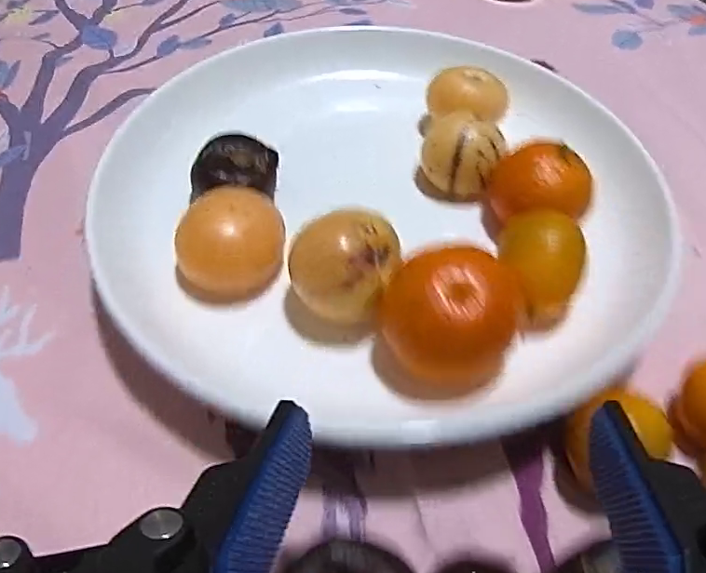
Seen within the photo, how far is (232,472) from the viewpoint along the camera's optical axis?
97 millimetres

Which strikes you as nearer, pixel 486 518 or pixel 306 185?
pixel 486 518

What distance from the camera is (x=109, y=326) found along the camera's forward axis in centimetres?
22.5

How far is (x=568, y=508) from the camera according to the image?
0.584 ft

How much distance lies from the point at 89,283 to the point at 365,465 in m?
0.15

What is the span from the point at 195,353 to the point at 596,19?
0.44 metres

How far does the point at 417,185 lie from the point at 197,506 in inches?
8.34

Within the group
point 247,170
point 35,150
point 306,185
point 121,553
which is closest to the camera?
point 121,553

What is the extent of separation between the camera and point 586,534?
6.73 inches

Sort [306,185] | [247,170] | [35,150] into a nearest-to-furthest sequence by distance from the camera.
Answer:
[247,170], [306,185], [35,150]

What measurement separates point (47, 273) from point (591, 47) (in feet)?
1.34

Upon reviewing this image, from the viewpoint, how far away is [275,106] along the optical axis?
304 millimetres

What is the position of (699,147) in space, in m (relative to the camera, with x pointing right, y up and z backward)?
(0.220, 0.090, -0.312)

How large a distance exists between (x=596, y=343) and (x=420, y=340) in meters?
0.07

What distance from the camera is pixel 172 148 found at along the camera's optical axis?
268mm

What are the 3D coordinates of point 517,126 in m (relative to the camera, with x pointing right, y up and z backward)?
(0.090, 0.090, -0.302)

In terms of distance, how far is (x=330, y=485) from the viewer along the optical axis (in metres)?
0.18

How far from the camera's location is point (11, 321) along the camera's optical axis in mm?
224

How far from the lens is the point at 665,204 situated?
0.23 meters

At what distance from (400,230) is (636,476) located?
0.589 feet

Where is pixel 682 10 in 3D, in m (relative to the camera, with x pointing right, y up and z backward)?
(0.318, 0.279, -0.453)

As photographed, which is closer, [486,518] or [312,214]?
[486,518]
